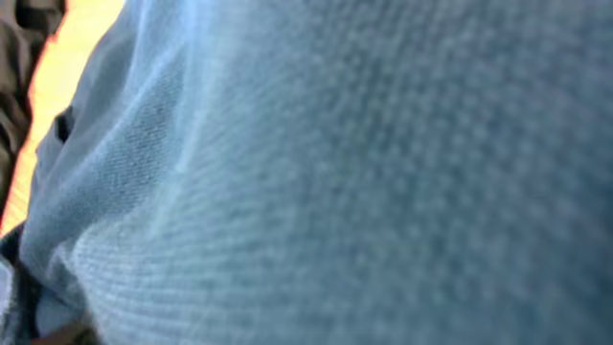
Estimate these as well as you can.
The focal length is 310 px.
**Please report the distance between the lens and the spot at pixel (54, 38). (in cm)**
Roughly 34.3 cm.

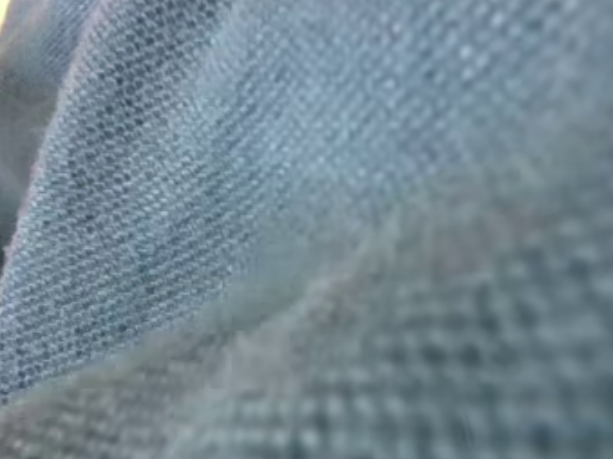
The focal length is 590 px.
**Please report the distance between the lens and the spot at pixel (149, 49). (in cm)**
Roughly 10.4 cm.

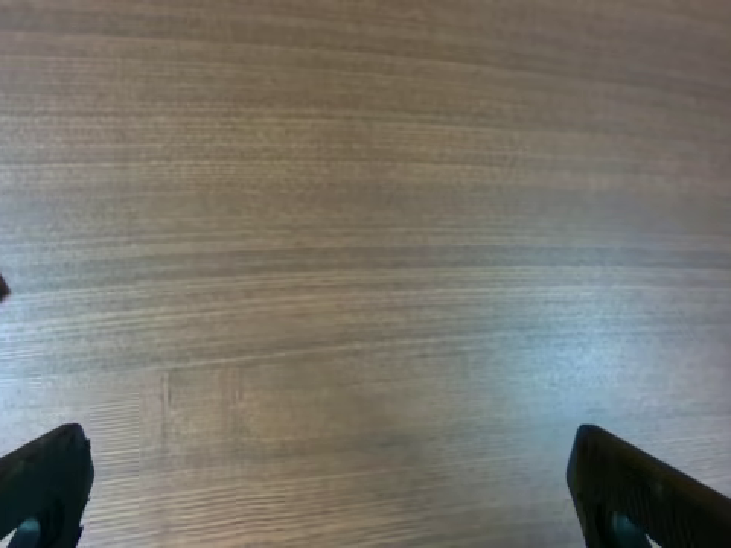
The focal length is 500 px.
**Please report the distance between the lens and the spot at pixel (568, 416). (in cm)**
Roughly 31.4 cm.

